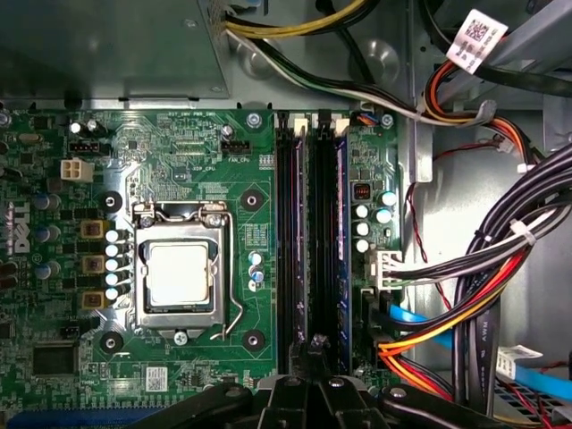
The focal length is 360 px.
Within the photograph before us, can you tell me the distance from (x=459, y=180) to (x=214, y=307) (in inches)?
6.33

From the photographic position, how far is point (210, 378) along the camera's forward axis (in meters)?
0.19

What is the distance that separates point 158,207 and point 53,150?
65 mm

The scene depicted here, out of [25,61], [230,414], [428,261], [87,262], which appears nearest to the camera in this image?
[230,414]

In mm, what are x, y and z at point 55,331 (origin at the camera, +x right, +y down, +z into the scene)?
(-122, 60, 187)

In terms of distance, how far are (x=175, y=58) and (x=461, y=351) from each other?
175 mm

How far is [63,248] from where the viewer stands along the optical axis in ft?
0.61

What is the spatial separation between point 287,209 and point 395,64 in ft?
0.35

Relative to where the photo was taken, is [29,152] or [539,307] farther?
[539,307]

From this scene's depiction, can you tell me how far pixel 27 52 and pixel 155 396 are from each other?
173 mm

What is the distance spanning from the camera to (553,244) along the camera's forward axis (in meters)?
0.22

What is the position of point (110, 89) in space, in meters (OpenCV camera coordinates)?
(-0.092, -0.068, 0.185)

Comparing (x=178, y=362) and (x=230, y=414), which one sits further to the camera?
(x=178, y=362)

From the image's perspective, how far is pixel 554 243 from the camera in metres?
0.22

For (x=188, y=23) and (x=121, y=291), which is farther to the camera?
(x=121, y=291)

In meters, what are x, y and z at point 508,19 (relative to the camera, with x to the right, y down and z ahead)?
(0.120, -0.107, 0.187)

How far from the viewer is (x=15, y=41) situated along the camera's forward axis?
136mm

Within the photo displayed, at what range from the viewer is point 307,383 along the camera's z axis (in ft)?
0.37

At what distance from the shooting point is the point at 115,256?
0.605 ft

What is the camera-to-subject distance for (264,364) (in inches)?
7.48

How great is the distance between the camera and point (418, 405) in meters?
0.10

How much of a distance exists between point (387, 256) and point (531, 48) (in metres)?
0.10

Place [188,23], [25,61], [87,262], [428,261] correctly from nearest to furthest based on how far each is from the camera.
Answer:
1. [188,23]
2. [25,61]
3. [87,262]
4. [428,261]
